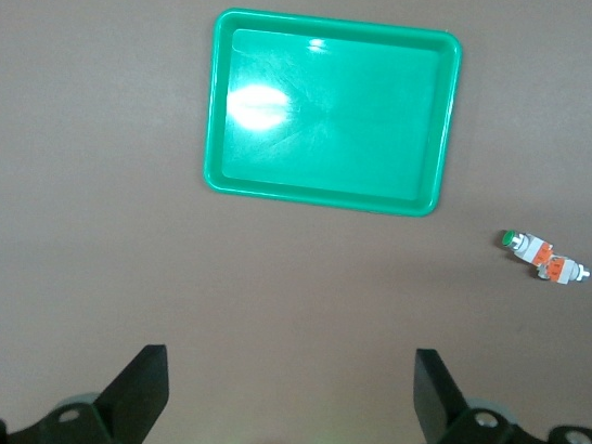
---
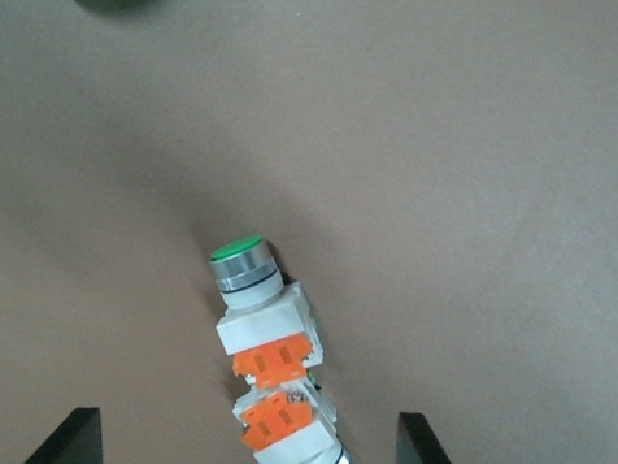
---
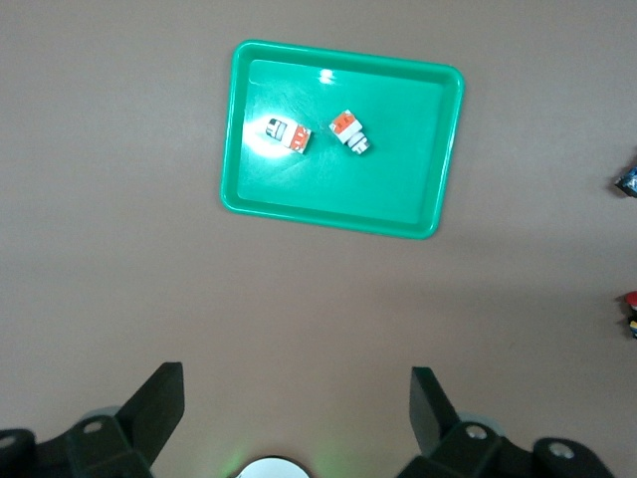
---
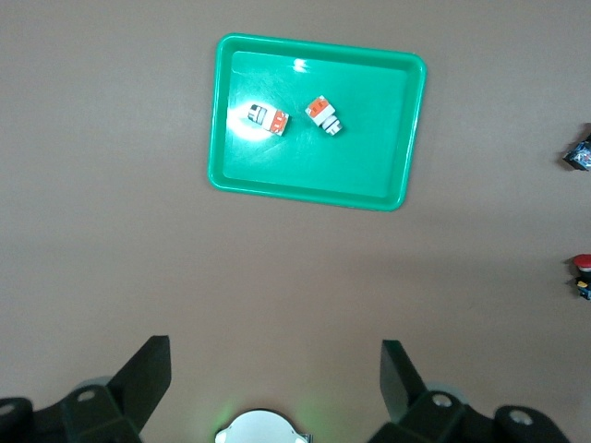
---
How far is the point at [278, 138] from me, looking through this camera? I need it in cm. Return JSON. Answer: {"estimate_cm": 61.9}
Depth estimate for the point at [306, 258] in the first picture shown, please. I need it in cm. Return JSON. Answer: {"estimate_cm": 64.3}
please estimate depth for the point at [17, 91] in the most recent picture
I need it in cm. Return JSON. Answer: {"estimate_cm": 61.9}
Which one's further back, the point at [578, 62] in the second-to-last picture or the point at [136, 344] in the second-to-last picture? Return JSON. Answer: {"estimate": "point at [136, 344] in the second-to-last picture"}
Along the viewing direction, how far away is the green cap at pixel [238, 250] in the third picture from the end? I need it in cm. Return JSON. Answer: {"estimate_cm": 21.1}
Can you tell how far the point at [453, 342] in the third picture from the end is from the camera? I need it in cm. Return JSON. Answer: {"estimate_cm": 23.7}
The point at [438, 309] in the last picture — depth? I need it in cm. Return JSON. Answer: {"estimate_cm": 66.5}
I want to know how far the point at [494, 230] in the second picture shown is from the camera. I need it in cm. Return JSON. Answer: {"estimate_cm": 22.6}
